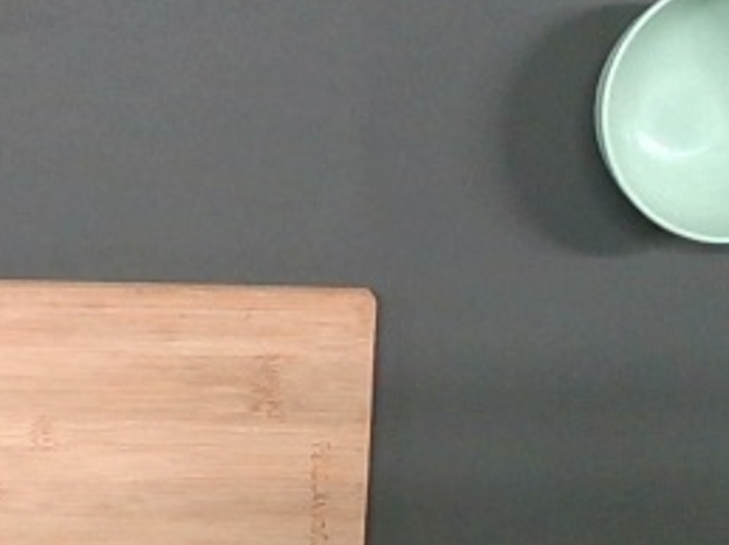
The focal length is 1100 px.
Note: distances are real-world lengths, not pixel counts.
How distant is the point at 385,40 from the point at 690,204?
0.183m

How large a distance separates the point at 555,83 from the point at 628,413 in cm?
19.2

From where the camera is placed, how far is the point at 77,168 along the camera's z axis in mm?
575

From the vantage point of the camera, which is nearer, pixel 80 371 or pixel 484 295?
pixel 80 371

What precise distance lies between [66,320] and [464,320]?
220 mm

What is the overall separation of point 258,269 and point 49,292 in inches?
4.51

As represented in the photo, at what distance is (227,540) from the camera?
0.616m

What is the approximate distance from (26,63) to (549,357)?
0.331 metres

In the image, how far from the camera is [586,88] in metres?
0.616

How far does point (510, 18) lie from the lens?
23.69 inches

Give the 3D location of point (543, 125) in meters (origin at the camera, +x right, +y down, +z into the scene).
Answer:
(0.095, -0.080, 0.616)

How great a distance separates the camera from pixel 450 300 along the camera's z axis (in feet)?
2.048

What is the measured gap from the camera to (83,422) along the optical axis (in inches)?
23.20

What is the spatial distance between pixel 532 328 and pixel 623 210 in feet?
0.267

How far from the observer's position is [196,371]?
0.594 metres

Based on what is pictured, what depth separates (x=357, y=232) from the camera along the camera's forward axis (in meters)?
0.608

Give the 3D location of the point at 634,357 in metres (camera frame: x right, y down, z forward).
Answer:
(0.148, 0.047, 0.649)

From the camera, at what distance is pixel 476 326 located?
2.066ft

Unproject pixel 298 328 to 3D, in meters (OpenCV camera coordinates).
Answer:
(-0.037, 0.030, 0.598)
